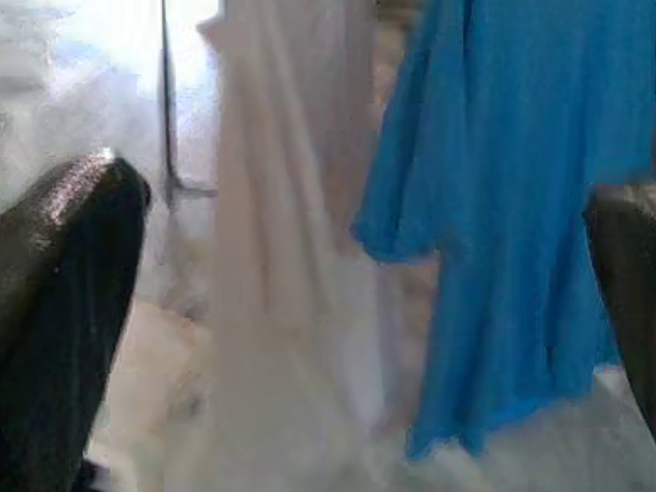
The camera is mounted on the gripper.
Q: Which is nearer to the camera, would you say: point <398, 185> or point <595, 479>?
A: point <398, 185>
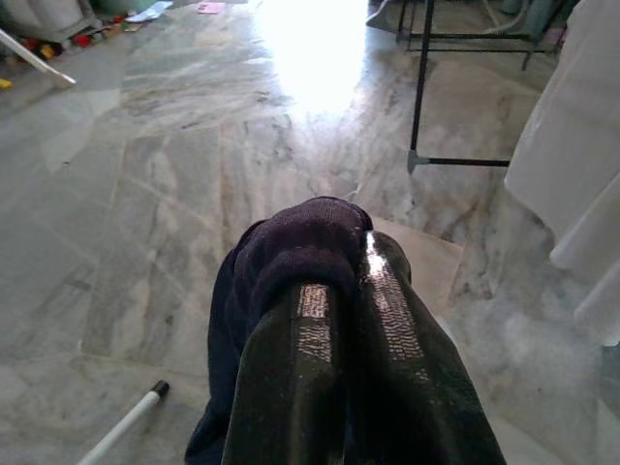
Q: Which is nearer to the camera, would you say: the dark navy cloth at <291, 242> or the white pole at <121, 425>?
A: the dark navy cloth
